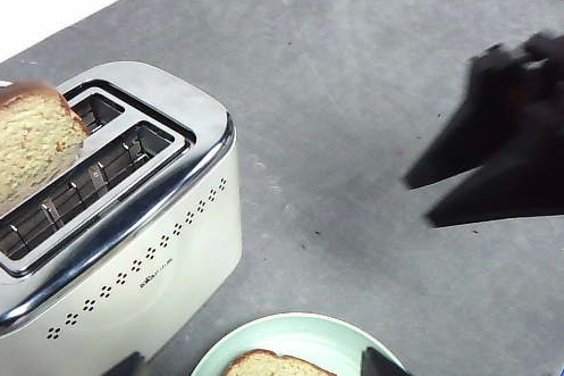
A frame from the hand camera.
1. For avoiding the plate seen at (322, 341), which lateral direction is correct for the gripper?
Left.
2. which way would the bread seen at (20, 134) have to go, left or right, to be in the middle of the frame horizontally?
Right.
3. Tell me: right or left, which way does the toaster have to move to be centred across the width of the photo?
Right.
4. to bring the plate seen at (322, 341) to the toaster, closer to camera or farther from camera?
Closer.
